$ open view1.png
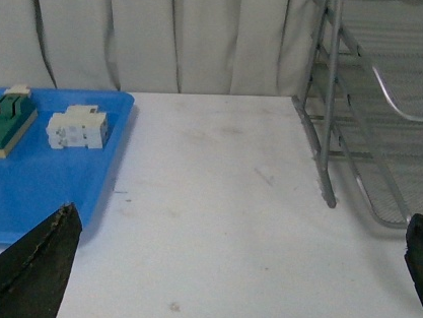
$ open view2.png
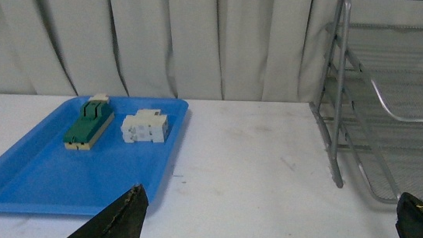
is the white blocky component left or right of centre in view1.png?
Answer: Left
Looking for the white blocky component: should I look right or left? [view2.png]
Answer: Left
